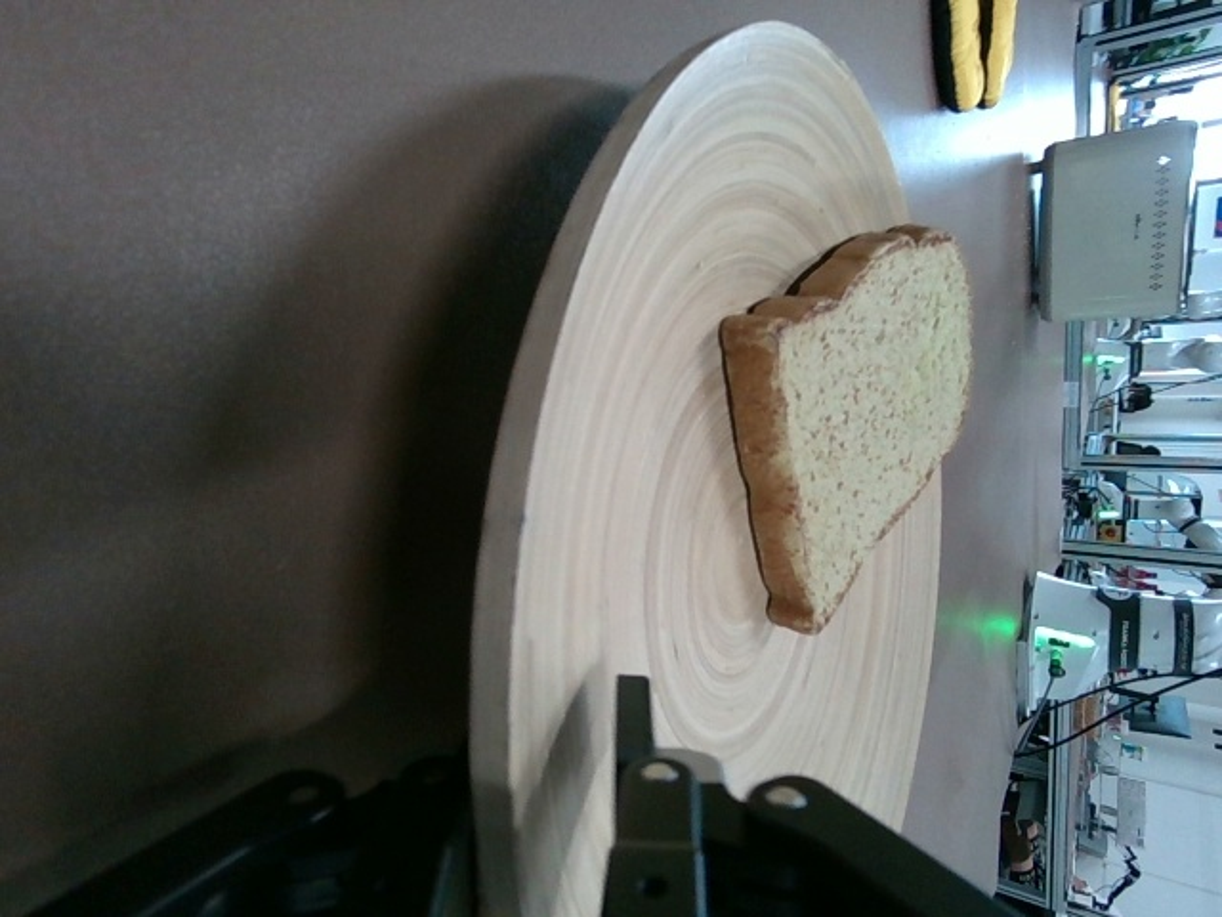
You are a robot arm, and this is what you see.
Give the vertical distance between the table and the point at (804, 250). Roughly 2.7 cm.
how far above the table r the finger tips Roughly 1.9 cm.
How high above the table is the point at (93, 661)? Roughly 0.0 cm.
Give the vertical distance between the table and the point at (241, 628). Roughly 0.0 cm.
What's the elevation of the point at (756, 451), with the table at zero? Roughly 2.3 cm.
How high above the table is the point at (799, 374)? Roughly 3.6 cm.
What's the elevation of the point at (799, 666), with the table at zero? Roughly 1.8 cm.
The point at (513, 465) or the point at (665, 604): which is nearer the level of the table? The point at (665, 604).
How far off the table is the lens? Roughly 11.8 cm.
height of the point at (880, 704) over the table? Roughly 3.5 cm.
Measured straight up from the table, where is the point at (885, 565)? Roughly 3.2 cm.
